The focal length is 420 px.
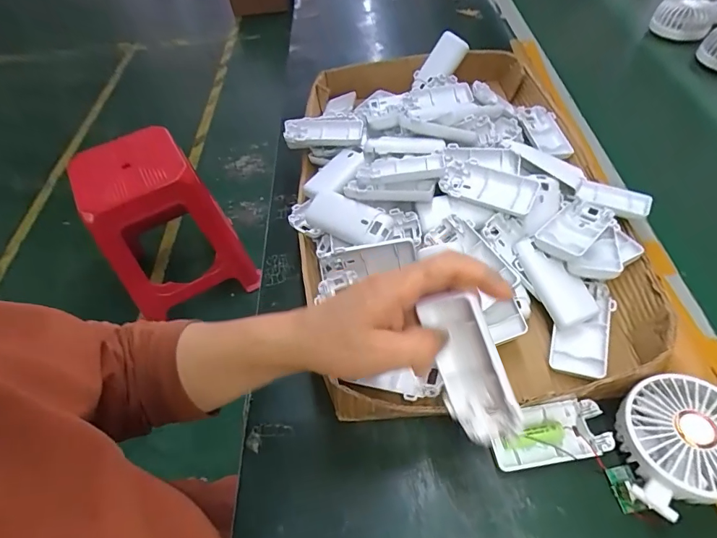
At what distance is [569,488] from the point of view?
332mm

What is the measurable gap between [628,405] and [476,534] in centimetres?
15.3

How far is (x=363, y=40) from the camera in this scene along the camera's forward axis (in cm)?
89.1

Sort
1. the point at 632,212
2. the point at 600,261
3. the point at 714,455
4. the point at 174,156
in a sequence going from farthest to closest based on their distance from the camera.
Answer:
the point at 174,156, the point at 632,212, the point at 600,261, the point at 714,455

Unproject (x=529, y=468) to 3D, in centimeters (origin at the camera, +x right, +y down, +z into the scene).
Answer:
(13.4, 15.6, 33.2)

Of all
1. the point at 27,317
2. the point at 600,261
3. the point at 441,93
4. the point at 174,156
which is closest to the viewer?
the point at 27,317

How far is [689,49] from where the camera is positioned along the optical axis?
686mm

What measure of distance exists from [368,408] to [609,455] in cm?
19.4

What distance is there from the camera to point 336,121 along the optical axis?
1.776ft

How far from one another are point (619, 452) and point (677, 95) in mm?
565

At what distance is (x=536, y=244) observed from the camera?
0.405 meters

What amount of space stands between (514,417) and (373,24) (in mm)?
900

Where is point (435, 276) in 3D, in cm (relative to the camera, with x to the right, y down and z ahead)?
(4.4, 0.4, 24.4)

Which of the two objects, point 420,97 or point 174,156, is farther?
point 174,156

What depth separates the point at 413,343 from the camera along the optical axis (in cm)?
24.8

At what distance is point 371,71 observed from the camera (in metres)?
0.631

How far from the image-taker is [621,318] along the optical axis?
41.0cm

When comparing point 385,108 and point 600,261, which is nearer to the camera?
point 600,261

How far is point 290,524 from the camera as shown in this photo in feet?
1.103

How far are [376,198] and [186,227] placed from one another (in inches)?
45.12

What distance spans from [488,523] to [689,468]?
0.146m

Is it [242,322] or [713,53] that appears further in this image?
[713,53]

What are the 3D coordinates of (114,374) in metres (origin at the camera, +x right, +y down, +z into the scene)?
(-0.171, 0.074, 0.297)
